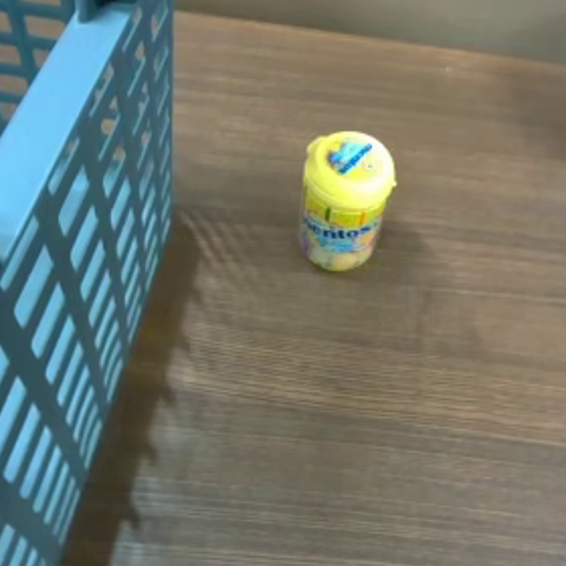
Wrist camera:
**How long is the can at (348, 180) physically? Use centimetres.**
9.6cm.

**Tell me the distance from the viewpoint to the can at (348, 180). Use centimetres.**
40.1cm.

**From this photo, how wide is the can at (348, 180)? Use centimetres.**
5.1cm.

